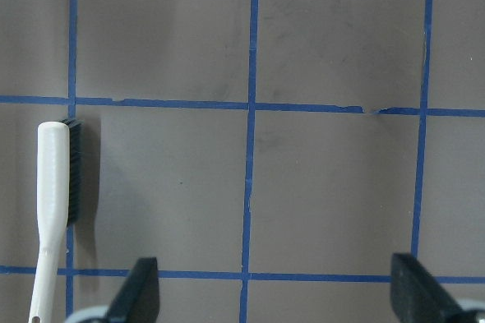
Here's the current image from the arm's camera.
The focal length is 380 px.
**Say whether the white brush handle at 53,133 is left of the gripper. (yes/no)**
Yes

**Robot, how far up or down in your own frame do you need to shift to line up with the white brush handle at 53,133 (centimeters)? Leave out the unit. Use signs: + is down.**
-2.0

**Camera-to-white brush handle at 53,133 range (centimeters)? Leave out the unit.**
46.2

